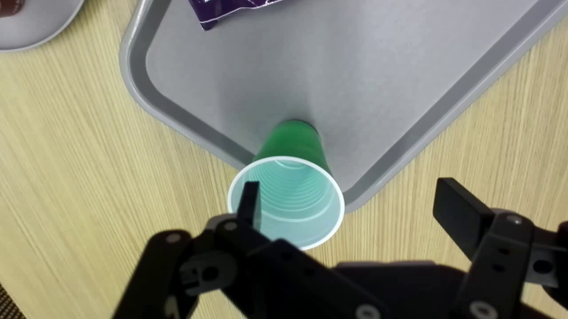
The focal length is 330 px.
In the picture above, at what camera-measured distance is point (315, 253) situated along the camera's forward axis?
43.3cm

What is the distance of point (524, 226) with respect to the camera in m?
0.114

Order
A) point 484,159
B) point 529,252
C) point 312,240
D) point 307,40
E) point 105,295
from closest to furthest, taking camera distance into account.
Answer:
point 529,252 < point 312,240 < point 307,40 < point 484,159 < point 105,295

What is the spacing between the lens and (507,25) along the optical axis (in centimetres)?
29.1

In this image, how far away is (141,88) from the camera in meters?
0.332

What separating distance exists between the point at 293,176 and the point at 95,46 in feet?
0.793

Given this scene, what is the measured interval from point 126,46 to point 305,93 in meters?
0.180

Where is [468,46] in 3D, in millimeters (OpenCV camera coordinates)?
(169, -105, 301)

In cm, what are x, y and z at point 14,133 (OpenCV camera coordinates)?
(-31.8, -3.1, 38.2)

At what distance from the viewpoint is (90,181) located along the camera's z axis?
0.405m

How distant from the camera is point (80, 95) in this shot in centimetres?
35.5

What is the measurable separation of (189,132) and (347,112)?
6.65 inches

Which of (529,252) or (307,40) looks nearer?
(529,252)

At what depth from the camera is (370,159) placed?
1.192ft

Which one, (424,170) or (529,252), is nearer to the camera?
(529,252)

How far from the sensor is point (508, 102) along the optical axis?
1.054ft

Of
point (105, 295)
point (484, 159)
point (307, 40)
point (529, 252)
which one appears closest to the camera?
point (529, 252)

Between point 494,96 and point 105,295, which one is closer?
point 494,96

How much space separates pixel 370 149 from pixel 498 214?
237 mm

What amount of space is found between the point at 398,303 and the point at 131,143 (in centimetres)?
36.4

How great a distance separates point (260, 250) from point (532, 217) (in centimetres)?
40.9

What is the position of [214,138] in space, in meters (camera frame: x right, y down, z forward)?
(-0.078, -0.023, 0.356)

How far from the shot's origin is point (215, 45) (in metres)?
0.320
